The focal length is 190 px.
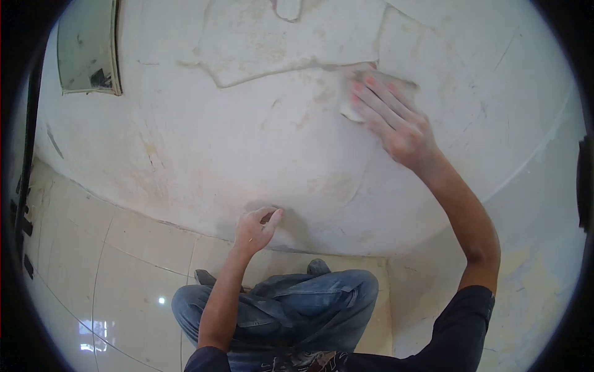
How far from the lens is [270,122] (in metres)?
0.254

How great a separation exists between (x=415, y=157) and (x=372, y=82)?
4.28 inches

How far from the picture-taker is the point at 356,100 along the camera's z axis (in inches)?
8.34

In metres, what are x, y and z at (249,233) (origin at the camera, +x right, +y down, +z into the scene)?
(-0.101, 0.096, 0.356)

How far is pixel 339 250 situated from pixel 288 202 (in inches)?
14.16

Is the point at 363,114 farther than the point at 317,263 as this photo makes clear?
No

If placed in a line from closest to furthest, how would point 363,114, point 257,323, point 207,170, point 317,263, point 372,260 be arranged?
point 363,114 → point 207,170 → point 257,323 → point 317,263 → point 372,260

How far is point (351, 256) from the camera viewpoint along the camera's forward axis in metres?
0.734

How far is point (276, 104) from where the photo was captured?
232 millimetres

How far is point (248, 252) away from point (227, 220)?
0.198 m

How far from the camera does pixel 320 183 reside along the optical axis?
0.363 metres

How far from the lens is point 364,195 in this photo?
0.387 m

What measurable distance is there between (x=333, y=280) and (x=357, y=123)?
441 mm

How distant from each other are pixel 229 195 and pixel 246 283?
1.060 ft

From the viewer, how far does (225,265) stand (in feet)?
1.088

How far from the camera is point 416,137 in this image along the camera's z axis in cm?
19.7

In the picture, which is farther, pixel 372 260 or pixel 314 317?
pixel 372 260

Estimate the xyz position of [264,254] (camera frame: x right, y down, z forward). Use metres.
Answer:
(-0.133, 0.249, 0.640)

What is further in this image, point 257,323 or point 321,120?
point 257,323

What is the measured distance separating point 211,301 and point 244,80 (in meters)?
0.387

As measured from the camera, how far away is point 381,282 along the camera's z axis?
0.745m

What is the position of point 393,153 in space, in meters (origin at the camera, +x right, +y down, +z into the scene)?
(0.117, -0.039, 0.219)

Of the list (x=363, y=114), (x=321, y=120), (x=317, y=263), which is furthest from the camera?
(x=317, y=263)
